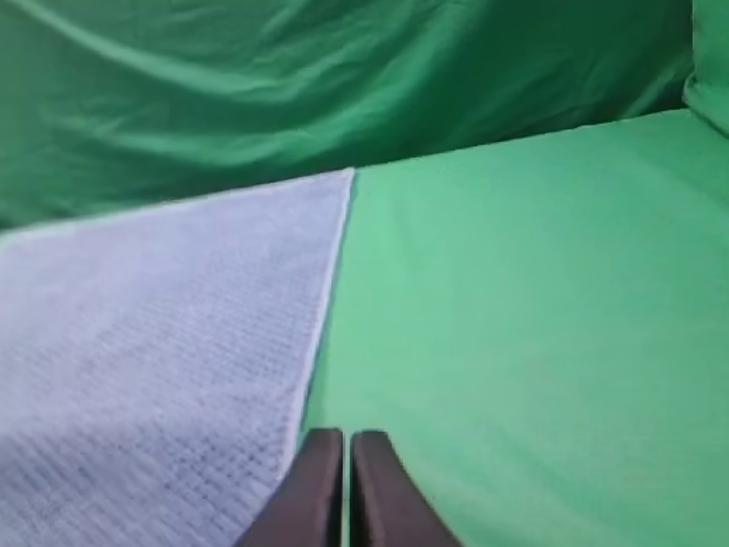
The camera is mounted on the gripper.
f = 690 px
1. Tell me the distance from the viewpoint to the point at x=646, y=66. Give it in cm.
68.3 cm.
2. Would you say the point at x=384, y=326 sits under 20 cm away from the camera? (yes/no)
No.
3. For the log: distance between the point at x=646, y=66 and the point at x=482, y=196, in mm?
232 mm.
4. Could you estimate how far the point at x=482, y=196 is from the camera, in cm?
59.6 cm.
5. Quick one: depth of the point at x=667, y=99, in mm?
690 mm.
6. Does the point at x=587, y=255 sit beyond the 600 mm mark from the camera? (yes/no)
No.
